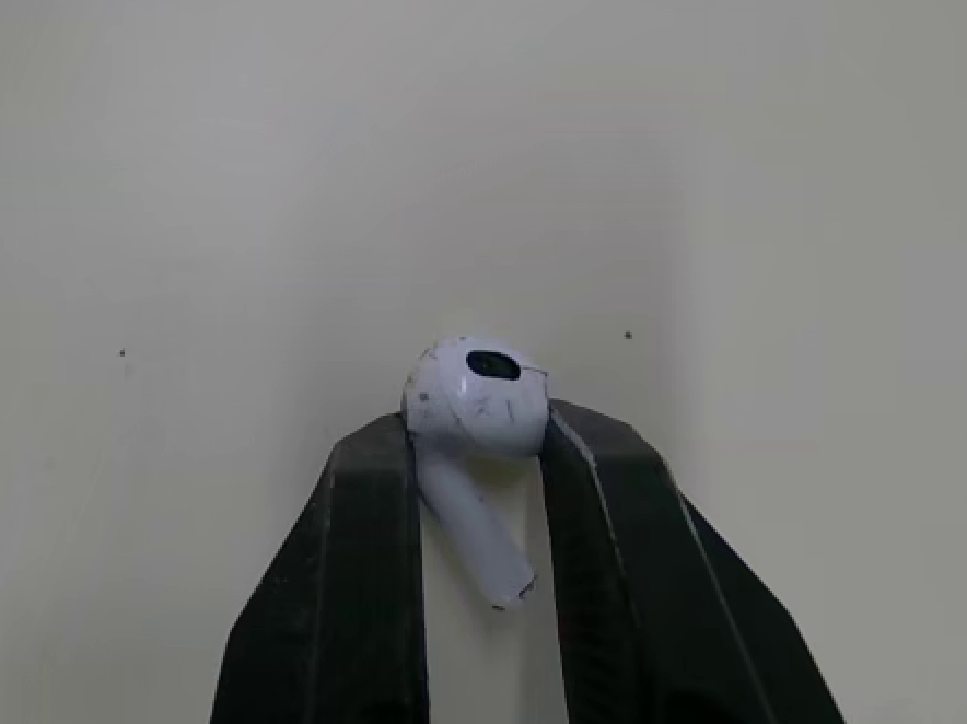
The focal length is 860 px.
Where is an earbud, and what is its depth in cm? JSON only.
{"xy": [475, 401], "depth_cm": 9.0}
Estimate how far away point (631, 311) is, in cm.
11.2
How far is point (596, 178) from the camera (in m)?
0.113
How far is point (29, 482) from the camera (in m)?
0.101
